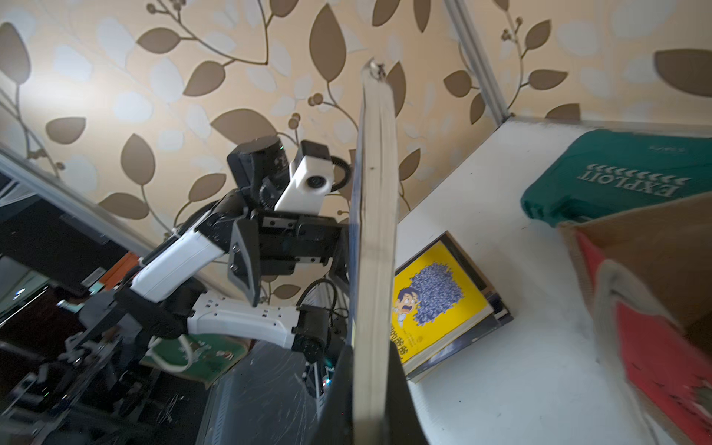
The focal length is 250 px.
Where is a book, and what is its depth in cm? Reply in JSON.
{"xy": [448, 305], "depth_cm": 37.8}
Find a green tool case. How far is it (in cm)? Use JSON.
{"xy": [616, 172], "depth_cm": 38.6}
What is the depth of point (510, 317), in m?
0.388
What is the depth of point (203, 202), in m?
0.702
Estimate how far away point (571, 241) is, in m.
0.206
